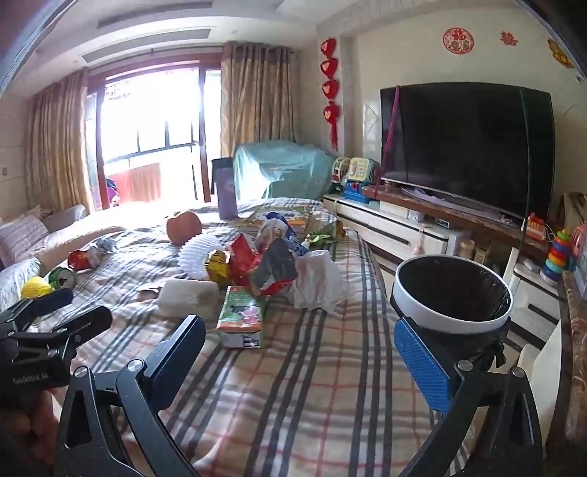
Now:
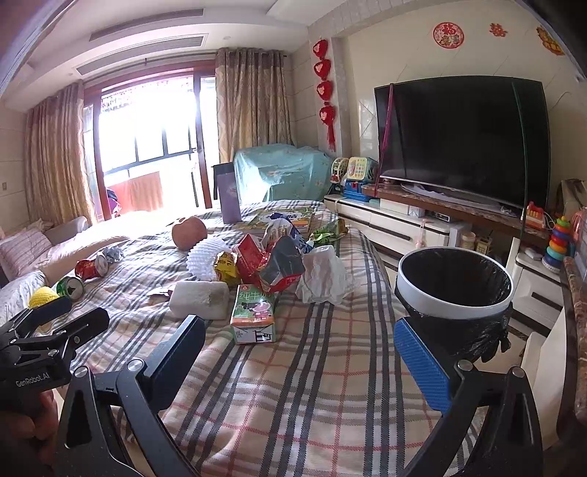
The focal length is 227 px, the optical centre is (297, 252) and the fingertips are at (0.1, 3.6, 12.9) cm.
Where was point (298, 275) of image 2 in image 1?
[290, 280]
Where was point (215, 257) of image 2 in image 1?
[207, 255]
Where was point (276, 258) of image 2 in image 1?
[269, 261]
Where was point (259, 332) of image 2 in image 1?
[247, 337]
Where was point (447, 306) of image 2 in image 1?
[443, 319]
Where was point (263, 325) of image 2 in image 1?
[251, 331]
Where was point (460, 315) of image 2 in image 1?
[457, 329]
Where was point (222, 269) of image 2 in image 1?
[213, 269]
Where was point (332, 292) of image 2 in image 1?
[326, 298]
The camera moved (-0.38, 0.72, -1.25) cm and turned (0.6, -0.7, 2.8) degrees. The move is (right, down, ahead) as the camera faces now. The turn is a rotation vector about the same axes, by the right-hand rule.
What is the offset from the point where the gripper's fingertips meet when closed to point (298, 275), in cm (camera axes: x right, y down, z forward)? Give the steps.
In image 1: (290, 280)
Lens distortion: small
With the camera's turn undone = (290, 280) rotated by (-0.6, 0.7, -2.8) degrees = (294, 283)
Disparity in y = 283 - 275 = 8 px, too small to triangulate
Estimated depth ≈ 25.2 cm
Right of the camera = (x - centre x) * depth / focal length = (298 - 297) * 25.2 / 227 = 0.1 cm
Down from the camera = (y - centre y) * depth / focal length = (275 - 252) * 25.2 / 227 = 2.6 cm
From the fingertips = (right, down, depth) - fingertips = (0.1, 2.6, 25.2) - (0.1, 3.6, 12.9) = (0.0, -1.0, 12.3) cm
Between the fingers? no
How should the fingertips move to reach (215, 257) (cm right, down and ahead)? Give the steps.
In image 1: (207, 255)
Lens distortion: small
With the camera's turn undone = (207, 255) rotated by (-0.6, 0.7, -2.8) degrees = (210, 262)
Disparity in x = 210 - 215 = -5 px, too small to triangulate
Estimated depth ≈ 34.7 cm
Right of the camera ≈ -13.2 cm
Down from the camera ≈ 0.9 cm
From the fingertips = (right, down, depth) - fingertips = (-13.2, 0.9, 34.7) - (0.1, 3.6, 12.9) = (-13.3, -2.7, 21.8) cm
Between the fingers? no
